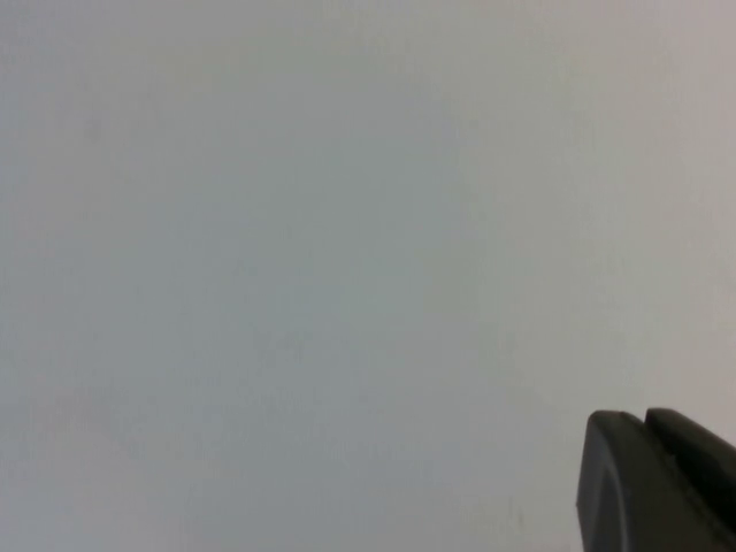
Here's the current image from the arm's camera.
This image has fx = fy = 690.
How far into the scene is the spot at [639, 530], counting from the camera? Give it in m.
I'd say 0.076 m.
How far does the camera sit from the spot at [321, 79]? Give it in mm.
376 mm or so.
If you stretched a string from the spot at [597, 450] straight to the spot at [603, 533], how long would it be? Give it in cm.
Around 1.2 cm, point to point.
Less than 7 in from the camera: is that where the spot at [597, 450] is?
Yes
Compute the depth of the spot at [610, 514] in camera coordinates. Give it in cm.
The spot at [610, 514] sits about 9.5 cm away.
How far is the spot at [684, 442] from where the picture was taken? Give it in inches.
I'd estimate 3.8 in.
